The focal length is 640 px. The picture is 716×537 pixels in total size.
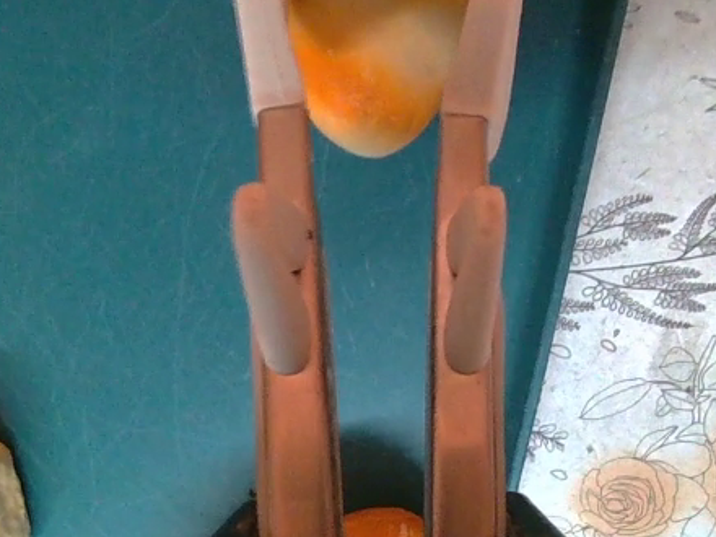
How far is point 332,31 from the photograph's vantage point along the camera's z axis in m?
0.134

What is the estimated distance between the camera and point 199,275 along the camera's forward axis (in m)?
0.183

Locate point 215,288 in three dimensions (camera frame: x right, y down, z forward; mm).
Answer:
(-41, 6, 182)

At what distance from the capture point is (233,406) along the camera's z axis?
0.613ft

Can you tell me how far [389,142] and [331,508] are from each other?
0.301 ft

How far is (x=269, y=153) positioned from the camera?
0.092 metres

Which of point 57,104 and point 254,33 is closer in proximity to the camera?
point 254,33

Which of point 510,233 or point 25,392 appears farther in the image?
point 25,392

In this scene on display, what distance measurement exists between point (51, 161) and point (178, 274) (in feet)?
0.162

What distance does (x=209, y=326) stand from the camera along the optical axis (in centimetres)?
18.5

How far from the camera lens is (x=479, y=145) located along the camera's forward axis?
9.3 centimetres

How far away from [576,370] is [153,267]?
123mm

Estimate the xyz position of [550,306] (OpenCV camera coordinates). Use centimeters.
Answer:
(4.9, 1.0, 16.0)

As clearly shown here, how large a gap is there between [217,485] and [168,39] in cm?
13.0

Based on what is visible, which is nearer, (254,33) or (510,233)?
(254,33)

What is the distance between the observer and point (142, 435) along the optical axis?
0.639ft

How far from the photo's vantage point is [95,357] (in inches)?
7.62

